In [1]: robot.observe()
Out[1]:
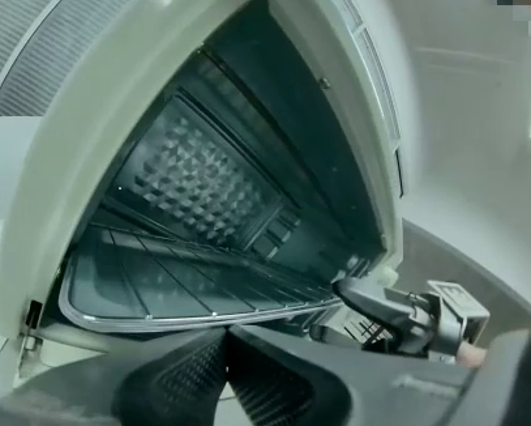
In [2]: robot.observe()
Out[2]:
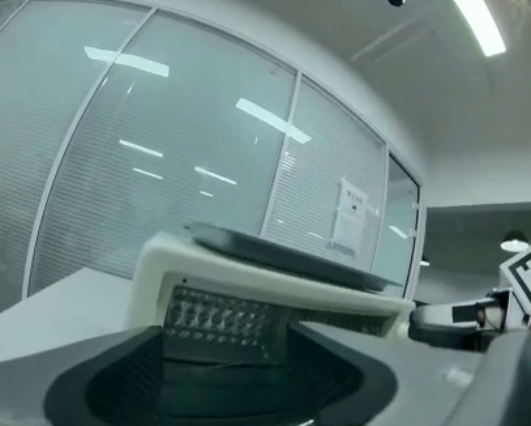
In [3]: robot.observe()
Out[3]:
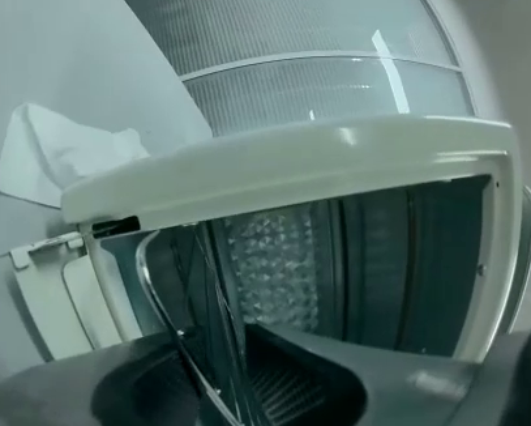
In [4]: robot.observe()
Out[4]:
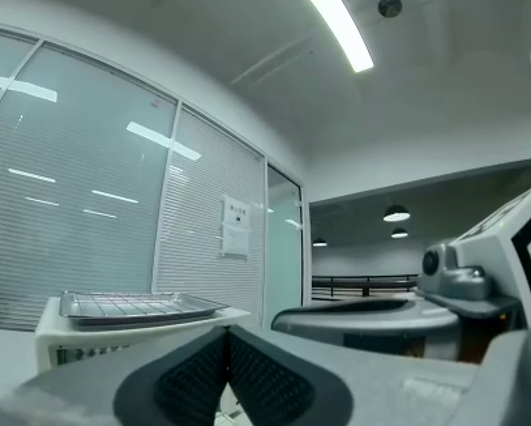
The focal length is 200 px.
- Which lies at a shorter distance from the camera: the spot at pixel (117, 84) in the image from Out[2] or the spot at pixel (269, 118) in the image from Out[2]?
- The spot at pixel (117, 84) in the image from Out[2]
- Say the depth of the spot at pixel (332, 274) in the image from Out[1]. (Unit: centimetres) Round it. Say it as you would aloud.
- Thirty centimetres
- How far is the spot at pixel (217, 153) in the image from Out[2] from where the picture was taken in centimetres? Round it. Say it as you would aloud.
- Ninety-five centimetres
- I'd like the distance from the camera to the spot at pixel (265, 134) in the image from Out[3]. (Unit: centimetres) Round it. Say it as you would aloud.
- Six centimetres
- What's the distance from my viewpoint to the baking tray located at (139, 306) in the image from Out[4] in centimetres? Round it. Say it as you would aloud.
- Thirty-seven centimetres
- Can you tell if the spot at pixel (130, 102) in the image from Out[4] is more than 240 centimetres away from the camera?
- No
